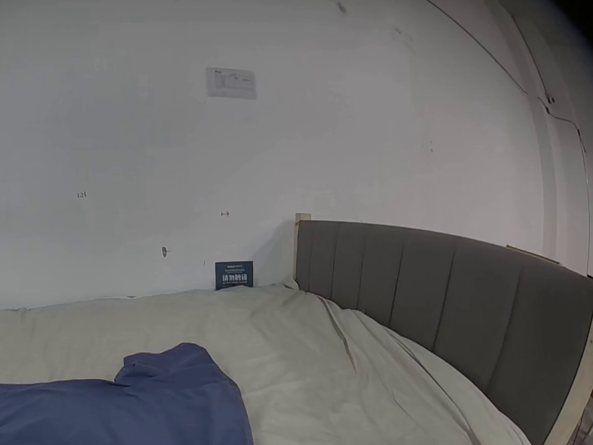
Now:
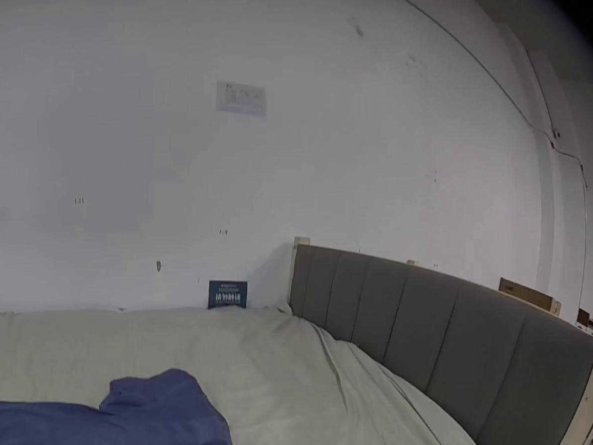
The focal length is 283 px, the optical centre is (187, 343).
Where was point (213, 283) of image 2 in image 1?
[219, 265]
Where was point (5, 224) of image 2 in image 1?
[11, 224]
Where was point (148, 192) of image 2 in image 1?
[148, 181]
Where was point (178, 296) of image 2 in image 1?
[185, 280]
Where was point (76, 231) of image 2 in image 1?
[81, 224]
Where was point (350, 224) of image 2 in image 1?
[350, 198]
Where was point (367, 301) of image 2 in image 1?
[368, 268]
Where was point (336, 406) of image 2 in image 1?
[344, 368]
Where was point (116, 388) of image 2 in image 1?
[130, 362]
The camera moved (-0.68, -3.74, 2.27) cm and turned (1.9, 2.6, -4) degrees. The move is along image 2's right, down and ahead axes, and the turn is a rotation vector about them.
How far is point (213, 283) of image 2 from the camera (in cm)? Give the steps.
Same point in image 1: (219, 265)
Lens distortion: small
With the camera's turn undone = (219, 265) rotated by (-1.9, -2.6, 4) degrees = (211, 277)
Disparity in y = 277 − 283 = -6 px, too small to triangulate
Depth ≈ 121.4 cm
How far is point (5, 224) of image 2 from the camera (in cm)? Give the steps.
Same point in image 1: (11, 224)
Lens distortion: too large to triangulate
Depth ≈ 99.1 cm
